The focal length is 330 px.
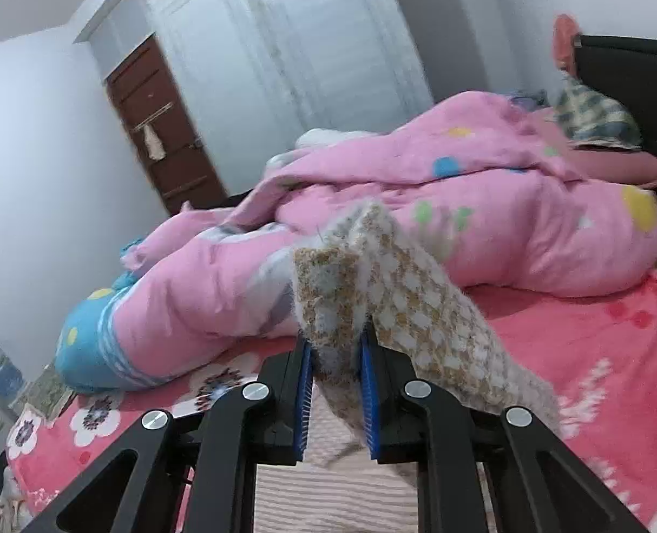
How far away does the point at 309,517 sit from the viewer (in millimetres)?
345

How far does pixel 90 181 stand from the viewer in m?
2.109

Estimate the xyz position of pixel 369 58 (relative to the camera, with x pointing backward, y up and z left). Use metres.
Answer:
(-1.638, 1.190, -0.236)

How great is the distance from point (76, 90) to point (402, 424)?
10.577ft

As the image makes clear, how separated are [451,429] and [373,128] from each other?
6.652 ft

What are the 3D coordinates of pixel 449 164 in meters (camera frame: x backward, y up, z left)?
(-0.554, 0.182, -0.220)

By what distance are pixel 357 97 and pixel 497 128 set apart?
1456mm

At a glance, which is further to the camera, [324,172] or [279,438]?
[324,172]

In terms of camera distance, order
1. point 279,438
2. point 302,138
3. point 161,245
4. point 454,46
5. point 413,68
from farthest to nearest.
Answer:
1. point 454,46
2. point 413,68
3. point 302,138
4. point 161,245
5. point 279,438

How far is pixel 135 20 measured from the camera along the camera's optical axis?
1788 mm

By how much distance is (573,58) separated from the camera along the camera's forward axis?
0.806 metres

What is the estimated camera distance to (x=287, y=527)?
1.108ft

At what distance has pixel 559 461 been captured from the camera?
4.9 centimetres

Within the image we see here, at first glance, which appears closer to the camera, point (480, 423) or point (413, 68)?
point (480, 423)

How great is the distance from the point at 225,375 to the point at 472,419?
27.89 inches

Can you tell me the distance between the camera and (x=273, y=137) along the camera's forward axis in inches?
82.57

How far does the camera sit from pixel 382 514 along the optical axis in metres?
0.325

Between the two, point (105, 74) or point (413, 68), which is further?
point (105, 74)

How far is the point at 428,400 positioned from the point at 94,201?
283.9 centimetres

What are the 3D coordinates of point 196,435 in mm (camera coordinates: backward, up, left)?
(-69, -41, 32)

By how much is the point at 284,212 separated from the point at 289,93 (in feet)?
5.021

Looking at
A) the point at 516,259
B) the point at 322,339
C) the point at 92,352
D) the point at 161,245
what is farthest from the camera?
the point at 161,245

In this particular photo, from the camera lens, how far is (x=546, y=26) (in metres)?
1.100
